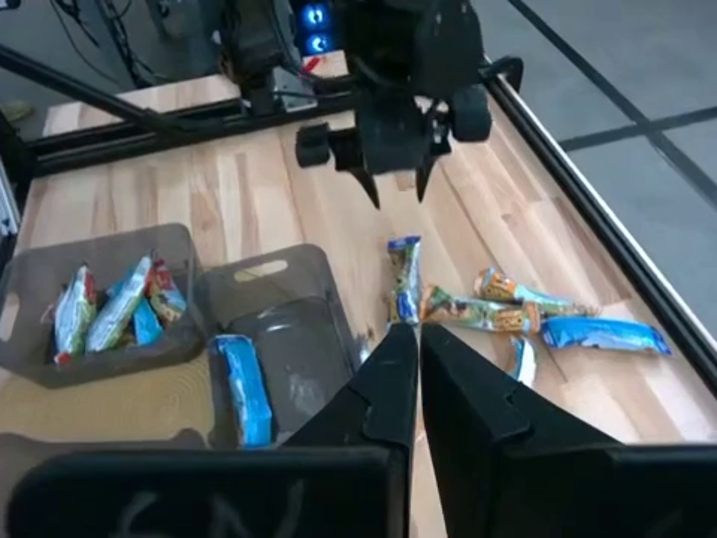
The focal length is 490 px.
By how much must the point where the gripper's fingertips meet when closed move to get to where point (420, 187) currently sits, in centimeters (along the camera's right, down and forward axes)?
(5.0, -10.3, 40.1)

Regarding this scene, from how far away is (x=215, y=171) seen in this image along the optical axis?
0.722 metres

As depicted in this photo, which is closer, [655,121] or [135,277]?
[135,277]

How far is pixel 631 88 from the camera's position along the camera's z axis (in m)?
2.145

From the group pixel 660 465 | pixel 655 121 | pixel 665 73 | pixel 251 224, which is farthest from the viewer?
pixel 665 73

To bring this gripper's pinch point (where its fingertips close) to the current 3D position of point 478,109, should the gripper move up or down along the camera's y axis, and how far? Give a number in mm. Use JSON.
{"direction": "up", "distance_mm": 162}

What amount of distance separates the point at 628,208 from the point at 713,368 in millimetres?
1441

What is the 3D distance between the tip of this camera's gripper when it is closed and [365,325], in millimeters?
437

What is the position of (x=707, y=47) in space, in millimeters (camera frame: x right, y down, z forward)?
(1734, -1102, 2310)

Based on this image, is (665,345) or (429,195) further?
(429,195)

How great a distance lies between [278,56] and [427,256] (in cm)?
37.5

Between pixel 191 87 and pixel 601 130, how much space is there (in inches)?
69.08

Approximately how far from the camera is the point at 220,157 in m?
0.740

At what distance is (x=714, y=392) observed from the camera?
0.457m

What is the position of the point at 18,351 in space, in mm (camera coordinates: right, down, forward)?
(-344, 84, 505)

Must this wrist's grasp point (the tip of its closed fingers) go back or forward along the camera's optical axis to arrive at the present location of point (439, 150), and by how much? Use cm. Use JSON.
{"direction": "forward", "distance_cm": 35.7}

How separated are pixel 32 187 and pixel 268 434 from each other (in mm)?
556

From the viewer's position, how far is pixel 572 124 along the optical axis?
6.630ft

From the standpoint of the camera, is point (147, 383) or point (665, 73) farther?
point (665, 73)

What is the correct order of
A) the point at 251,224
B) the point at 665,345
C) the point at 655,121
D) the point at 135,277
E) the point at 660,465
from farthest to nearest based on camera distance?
the point at 655,121 > the point at 251,224 > the point at 135,277 > the point at 665,345 > the point at 660,465

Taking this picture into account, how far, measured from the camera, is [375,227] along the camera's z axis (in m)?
0.629

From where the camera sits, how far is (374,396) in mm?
71

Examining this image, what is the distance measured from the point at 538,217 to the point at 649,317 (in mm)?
178

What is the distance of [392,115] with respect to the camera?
40.7cm

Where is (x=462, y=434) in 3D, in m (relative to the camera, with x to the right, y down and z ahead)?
(0.016, 0.025, 0.074)

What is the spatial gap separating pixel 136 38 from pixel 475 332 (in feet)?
7.458

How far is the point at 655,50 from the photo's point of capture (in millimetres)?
2324
